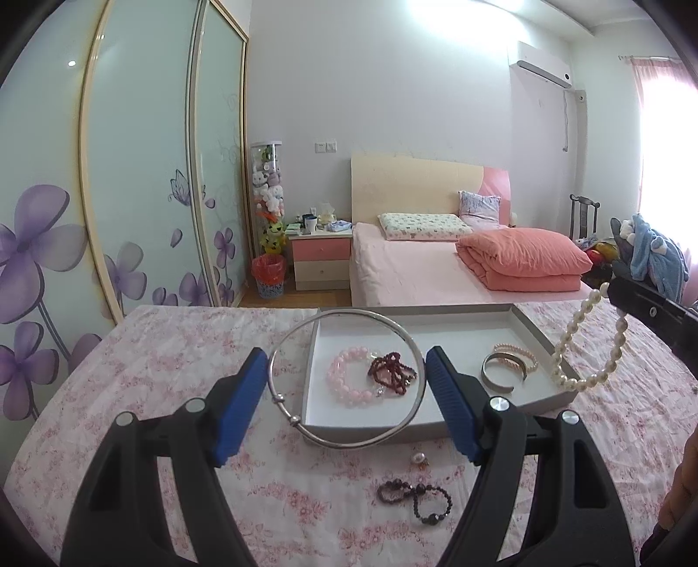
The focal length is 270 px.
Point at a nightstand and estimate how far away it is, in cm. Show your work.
Position in the image: (321, 254)
Edge pixels: (320, 230), (322, 289)
Size in the image = √((322 − 320)² + (289 − 230)²) = 59 px
Actual size ≈ 46.5 cm
Depth = focal length × actual size ÷ size in the image = 270 × 46.5 ÷ 59 = 212.8 cm
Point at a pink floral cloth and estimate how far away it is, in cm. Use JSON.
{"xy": [304, 504], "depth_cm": 16.3}
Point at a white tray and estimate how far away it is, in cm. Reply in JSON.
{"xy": [466, 331], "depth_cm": 38.1}
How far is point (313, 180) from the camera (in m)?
2.091
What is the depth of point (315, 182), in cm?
210.2
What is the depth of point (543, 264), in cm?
104.7
